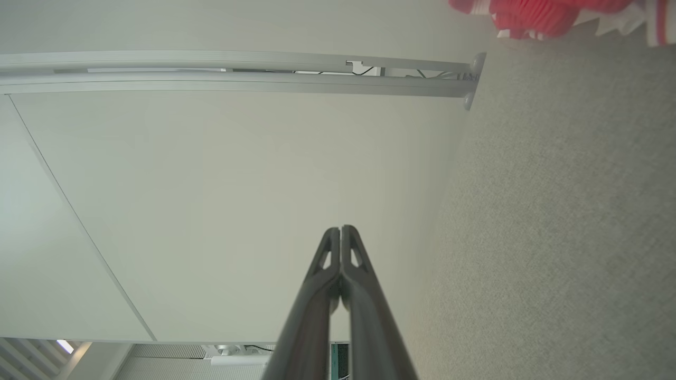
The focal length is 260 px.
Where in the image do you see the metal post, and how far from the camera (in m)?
[237, 79], 0.543 m

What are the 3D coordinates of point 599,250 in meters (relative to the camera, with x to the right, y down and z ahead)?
(0.148, 0.021, 0.141)

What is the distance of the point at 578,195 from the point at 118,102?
79.0 centimetres

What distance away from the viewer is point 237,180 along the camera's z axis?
0.674 m

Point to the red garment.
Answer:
(528, 12)

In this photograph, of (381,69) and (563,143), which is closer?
(563,143)

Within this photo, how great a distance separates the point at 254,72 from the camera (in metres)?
0.544

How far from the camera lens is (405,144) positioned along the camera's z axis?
0.627m

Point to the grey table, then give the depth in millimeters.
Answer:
(554, 210), 174 millimeters

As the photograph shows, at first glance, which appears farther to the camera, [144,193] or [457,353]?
[144,193]

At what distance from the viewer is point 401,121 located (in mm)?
595

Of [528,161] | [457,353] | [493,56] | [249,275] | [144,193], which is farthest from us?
[249,275]

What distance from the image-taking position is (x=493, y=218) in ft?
0.805

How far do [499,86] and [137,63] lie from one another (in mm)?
657

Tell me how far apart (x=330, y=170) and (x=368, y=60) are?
10.26 inches

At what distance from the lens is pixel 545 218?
0.592ft

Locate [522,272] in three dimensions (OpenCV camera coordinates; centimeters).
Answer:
(14.6, 4.8, 20.4)

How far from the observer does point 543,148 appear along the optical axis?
183 mm

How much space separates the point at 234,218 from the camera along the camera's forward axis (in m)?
0.739

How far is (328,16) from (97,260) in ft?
3.195
